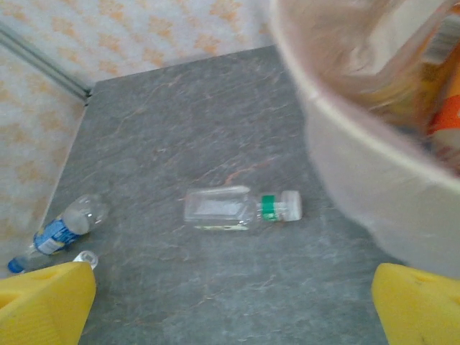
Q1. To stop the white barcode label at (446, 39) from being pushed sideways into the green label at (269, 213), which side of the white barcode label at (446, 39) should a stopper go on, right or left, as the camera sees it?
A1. Left.

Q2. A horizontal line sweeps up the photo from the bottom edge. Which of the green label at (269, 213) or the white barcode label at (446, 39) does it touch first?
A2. The green label.

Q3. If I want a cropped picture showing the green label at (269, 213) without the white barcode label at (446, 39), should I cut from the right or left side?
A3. Right.

